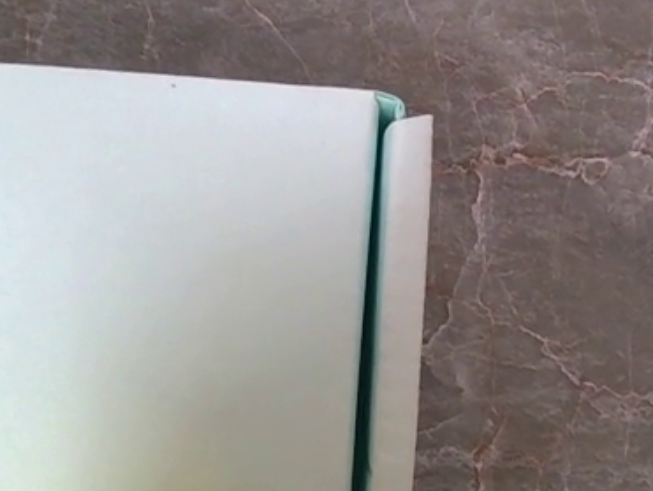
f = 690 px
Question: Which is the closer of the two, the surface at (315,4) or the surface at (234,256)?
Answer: The surface at (234,256)

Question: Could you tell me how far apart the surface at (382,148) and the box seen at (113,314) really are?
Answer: Approx. 4.6 centimeters

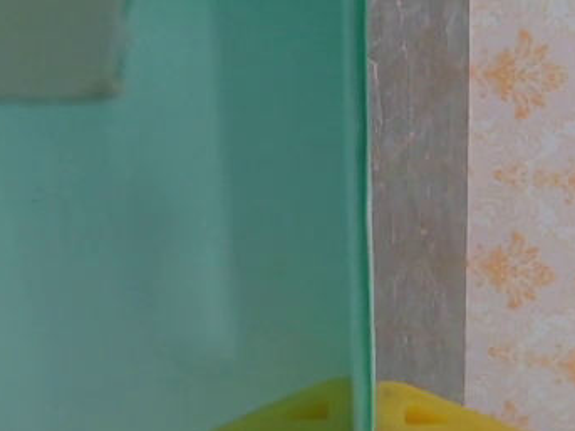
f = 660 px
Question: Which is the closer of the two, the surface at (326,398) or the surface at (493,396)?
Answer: The surface at (326,398)

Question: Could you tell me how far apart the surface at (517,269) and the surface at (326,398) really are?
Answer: Approx. 41.6 centimeters

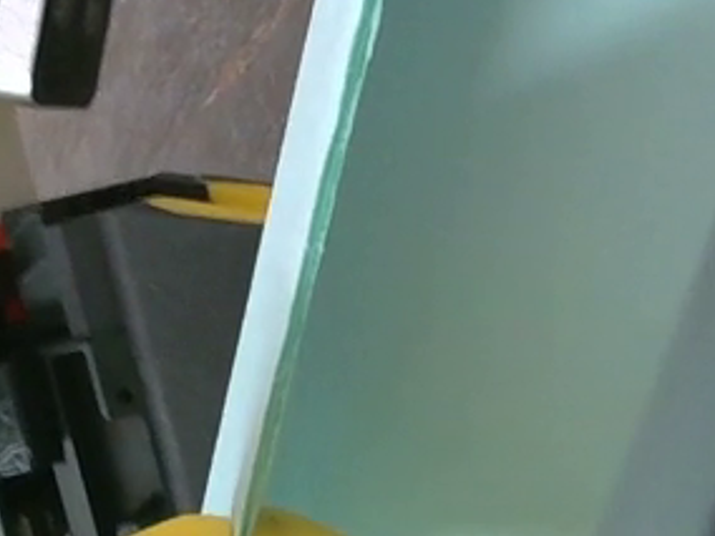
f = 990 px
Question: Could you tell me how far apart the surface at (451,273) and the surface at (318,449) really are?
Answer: Approx. 2.3 centimeters

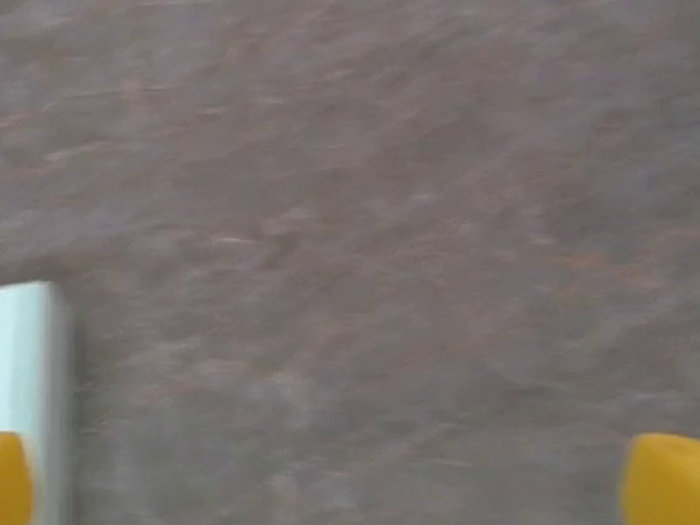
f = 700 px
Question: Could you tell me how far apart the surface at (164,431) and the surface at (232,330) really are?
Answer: Approx. 5.4 centimeters

